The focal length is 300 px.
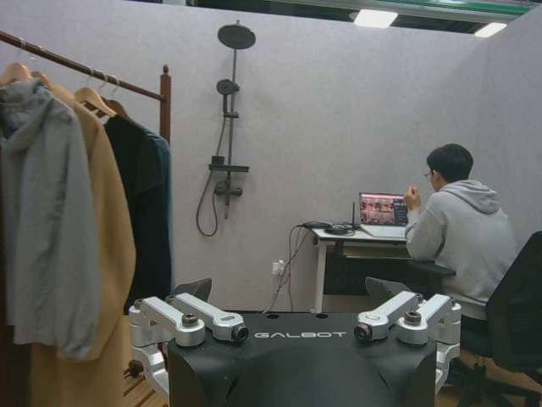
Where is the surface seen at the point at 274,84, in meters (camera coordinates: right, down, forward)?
(0.095, -0.816, 2.013)

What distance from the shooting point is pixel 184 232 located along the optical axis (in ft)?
6.827

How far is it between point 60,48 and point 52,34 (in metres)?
0.099

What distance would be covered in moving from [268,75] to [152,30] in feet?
2.671

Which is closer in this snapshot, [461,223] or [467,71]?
[461,223]

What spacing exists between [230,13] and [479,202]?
182.0 cm

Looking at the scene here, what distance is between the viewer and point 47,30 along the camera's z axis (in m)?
1.891

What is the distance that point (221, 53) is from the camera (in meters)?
1.970

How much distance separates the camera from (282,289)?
2136mm

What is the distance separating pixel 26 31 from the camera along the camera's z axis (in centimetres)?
188.3

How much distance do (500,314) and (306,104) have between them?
1.566 metres

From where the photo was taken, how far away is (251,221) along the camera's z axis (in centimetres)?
210.1

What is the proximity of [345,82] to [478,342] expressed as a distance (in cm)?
166.8

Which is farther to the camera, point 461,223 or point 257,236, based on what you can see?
point 257,236

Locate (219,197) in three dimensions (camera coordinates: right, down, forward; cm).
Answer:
(-28.5, -4.5, 206.9)

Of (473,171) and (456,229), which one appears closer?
(456,229)

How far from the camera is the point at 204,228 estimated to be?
2.086 m

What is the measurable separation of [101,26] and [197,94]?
0.750m

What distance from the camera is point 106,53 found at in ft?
6.323

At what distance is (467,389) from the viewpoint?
136.2 centimetres

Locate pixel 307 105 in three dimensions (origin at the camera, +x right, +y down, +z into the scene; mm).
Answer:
(323, -680, 2039)
